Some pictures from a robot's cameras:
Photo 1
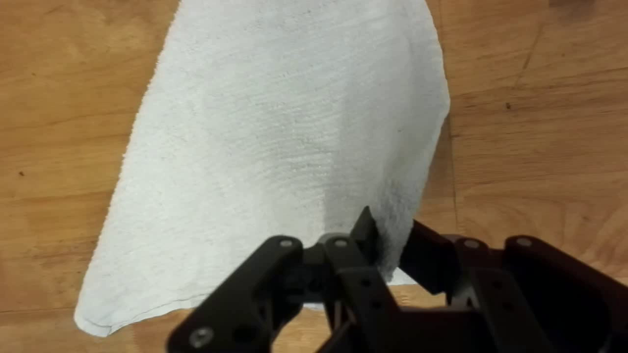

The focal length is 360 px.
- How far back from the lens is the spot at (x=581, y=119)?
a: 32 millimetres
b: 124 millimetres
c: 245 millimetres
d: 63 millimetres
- c: 245 millimetres
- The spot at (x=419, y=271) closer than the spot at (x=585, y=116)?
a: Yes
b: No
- a: Yes
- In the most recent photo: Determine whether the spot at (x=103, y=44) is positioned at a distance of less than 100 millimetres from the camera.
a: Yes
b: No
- b: No
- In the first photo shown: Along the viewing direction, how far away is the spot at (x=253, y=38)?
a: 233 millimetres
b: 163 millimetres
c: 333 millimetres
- a: 233 millimetres
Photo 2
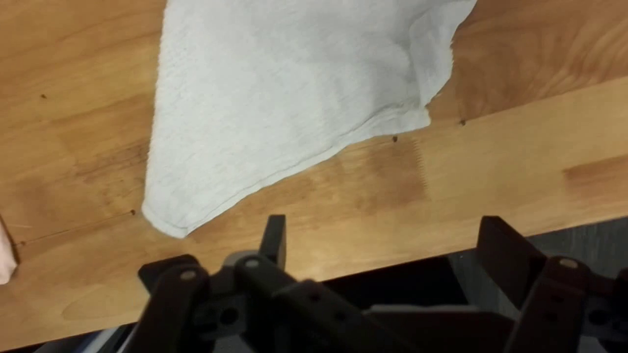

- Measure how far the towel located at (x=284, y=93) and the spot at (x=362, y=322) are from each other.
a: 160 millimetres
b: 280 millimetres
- b: 280 millimetres
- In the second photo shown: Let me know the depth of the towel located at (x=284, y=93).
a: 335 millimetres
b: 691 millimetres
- a: 335 millimetres
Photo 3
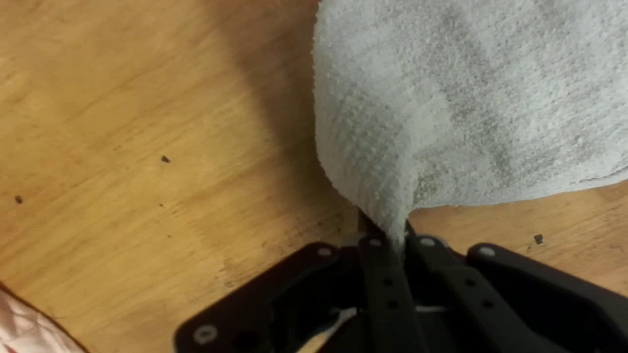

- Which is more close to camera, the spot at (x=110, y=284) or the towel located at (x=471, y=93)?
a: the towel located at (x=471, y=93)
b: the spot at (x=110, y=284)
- a: the towel located at (x=471, y=93)
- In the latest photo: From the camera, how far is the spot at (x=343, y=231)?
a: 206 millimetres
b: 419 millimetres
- a: 206 millimetres
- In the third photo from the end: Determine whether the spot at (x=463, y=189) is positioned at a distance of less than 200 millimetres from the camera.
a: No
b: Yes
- a: No
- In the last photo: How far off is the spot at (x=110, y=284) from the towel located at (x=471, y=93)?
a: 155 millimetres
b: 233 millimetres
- b: 233 millimetres
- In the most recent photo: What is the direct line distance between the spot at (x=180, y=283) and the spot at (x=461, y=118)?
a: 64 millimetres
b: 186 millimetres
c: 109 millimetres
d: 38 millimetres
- b: 186 millimetres
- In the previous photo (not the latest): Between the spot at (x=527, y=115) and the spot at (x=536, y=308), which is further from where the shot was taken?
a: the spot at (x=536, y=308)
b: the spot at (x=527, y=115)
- b: the spot at (x=527, y=115)
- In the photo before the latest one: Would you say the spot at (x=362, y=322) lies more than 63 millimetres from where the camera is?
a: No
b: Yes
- b: Yes
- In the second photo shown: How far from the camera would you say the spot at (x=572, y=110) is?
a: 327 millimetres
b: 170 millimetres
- a: 327 millimetres
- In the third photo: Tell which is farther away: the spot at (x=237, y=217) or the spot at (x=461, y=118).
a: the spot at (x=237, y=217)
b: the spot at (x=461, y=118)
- a: the spot at (x=237, y=217)
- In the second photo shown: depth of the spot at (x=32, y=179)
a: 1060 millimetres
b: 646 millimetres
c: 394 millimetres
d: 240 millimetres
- c: 394 millimetres
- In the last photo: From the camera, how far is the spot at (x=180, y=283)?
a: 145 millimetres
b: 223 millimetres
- b: 223 millimetres
